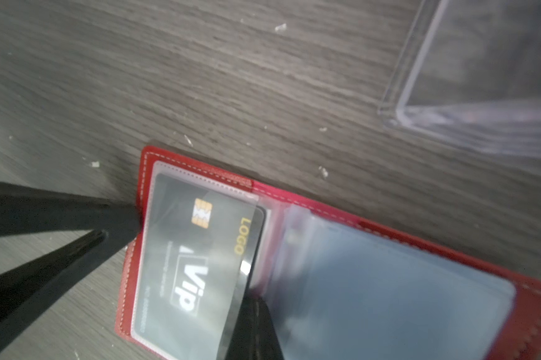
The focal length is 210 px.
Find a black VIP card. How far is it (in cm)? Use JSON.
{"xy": [203, 227], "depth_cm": 9.6}
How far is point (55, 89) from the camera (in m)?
0.114
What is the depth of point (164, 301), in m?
0.107
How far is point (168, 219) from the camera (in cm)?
10.1
